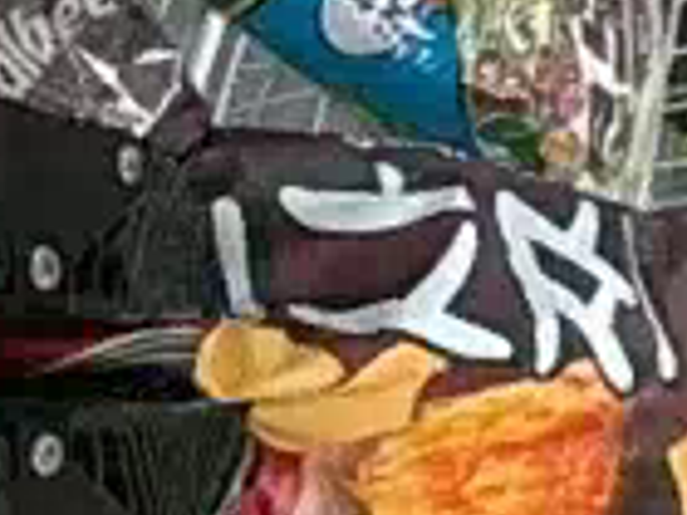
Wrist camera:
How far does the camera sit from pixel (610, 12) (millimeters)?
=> 334 millimeters.
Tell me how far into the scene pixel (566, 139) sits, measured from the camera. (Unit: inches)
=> 12.4 inches.
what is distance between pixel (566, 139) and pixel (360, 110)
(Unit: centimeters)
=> 7.0 centimeters.
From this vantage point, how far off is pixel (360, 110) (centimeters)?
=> 27.9 centimeters.
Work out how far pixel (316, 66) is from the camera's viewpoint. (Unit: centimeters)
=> 26.0 centimeters.
